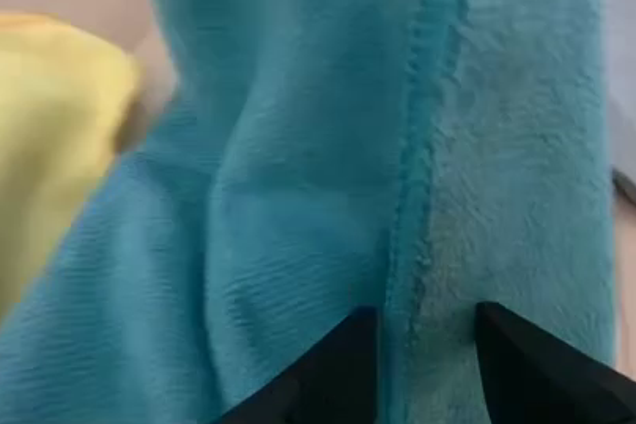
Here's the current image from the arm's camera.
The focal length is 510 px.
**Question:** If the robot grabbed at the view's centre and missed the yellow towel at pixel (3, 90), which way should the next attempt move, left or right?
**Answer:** left

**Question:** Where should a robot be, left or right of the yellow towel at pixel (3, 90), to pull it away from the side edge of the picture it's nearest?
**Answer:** right

